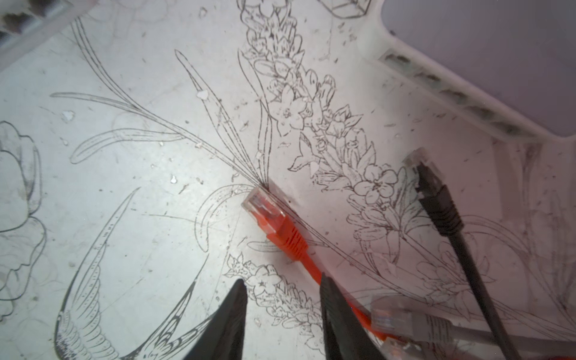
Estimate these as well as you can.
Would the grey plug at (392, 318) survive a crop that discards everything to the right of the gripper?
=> no
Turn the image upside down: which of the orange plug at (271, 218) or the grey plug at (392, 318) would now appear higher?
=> the grey plug
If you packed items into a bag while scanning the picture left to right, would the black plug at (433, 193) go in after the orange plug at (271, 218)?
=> yes
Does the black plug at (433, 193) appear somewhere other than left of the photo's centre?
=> yes
